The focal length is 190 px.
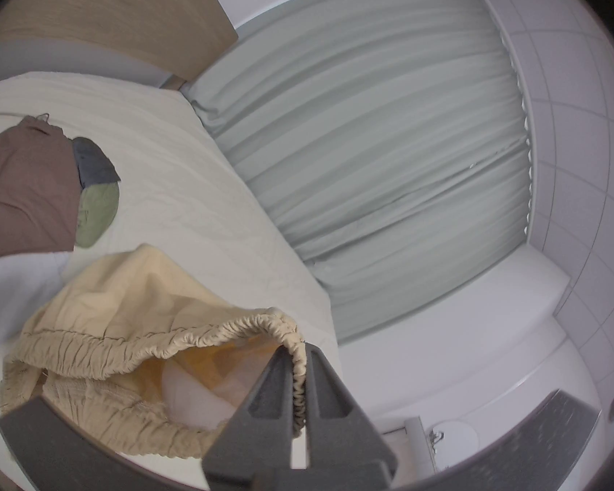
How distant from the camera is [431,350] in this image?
157.9 centimetres

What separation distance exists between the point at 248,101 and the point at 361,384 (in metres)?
2.630

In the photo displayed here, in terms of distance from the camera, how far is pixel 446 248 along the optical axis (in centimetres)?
150.4

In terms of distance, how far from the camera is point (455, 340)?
1.502m

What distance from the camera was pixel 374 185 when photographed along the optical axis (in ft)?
4.065

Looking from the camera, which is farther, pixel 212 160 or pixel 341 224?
pixel 341 224

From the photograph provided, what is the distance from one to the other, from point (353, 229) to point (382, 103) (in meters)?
0.865

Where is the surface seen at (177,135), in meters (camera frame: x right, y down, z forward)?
(-0.547, -0.478, 0.625)

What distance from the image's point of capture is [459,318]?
1.611m

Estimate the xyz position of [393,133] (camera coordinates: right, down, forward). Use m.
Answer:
(0.563, -0.717, 1.052)

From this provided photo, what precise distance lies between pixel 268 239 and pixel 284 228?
33.8 cm

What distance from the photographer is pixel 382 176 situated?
3.958 feet

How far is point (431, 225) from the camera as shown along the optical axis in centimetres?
138.0

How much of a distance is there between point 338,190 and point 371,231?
0.400 m

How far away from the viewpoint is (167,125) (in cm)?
58.2

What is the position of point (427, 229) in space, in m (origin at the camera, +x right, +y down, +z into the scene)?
(0.985, -0.135, 1.394)

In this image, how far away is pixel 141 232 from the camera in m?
0.345

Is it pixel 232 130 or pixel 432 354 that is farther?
pixel 432 354

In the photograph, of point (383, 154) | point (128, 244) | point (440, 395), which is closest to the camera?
point (128, 244)

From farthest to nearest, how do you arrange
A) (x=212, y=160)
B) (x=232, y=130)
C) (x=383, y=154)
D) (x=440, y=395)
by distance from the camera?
(x=440, y=395) > (x=383, y=154) > (x=232, y=130) > (x=212, y=160)

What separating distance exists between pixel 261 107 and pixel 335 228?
3.125 ft

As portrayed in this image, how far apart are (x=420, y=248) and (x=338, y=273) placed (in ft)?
2.440
